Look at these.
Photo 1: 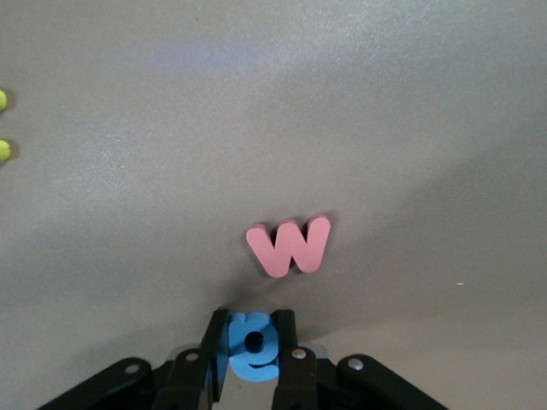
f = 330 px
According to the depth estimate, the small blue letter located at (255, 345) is 148 millimetres from the camera.
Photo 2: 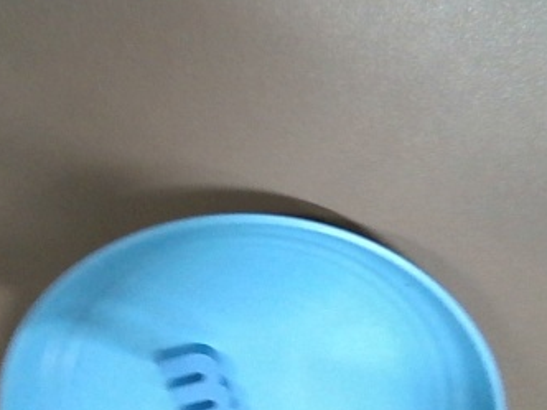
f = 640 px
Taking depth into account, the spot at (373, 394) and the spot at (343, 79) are 124 millimetres apart.
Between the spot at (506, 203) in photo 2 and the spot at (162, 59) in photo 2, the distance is 130 millimetres.
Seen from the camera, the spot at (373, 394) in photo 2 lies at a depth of 255 millimetres.
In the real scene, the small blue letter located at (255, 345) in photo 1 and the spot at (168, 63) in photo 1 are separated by 124 millimetres, point to point.
